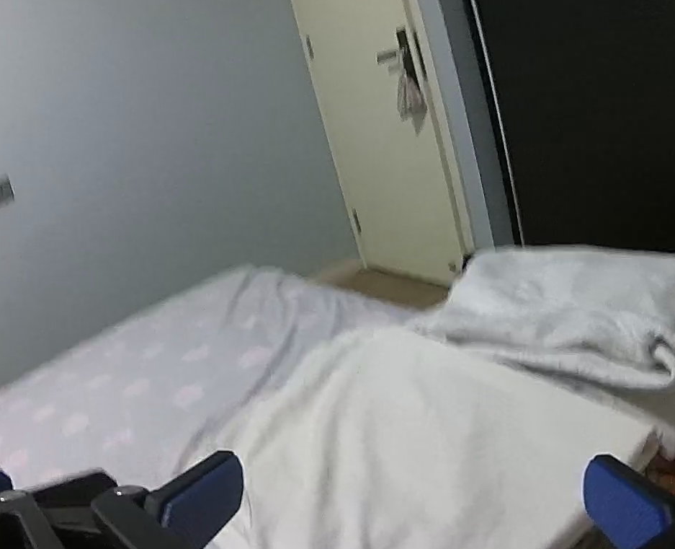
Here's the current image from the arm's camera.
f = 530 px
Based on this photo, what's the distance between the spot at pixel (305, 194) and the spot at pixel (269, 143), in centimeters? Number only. 32.4
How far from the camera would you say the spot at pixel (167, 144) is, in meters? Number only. 2.334
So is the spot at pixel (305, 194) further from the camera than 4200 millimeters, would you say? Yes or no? No
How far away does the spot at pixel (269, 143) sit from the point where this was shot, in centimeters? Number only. 258.8
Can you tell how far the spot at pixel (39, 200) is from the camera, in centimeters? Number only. 207.0
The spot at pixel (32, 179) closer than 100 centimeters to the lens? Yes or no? No
